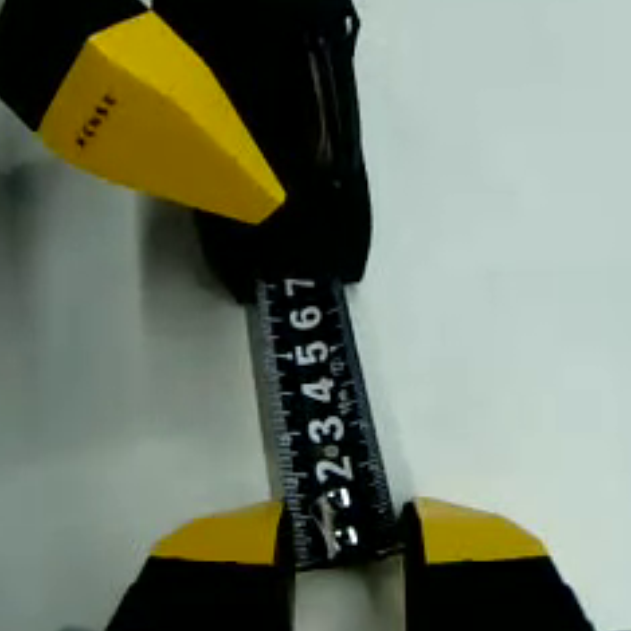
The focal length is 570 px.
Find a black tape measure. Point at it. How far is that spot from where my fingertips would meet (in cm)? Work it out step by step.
Where the fingertips would meet: pixel (369, 497), depth ~ 12.5 cm
Black tape measure: pixel (328, 471), depth ~ 11.6 cm
Forward = object depth - fingertip depth = 11.6 - 12.5 = -0.9 cm
Right of the fingertips ~ -0.9 cm
Down from the fingertips ~ -1.1 cm
Straight-line distance = sqrt(forward**2 + right**2 + down**2) = sqrt((-0.9)**2 + (-0.9)**2 + (-1.1)**2) = 1.7 cm
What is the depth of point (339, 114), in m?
0.124
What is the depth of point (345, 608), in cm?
11.2
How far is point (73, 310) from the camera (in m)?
0.161
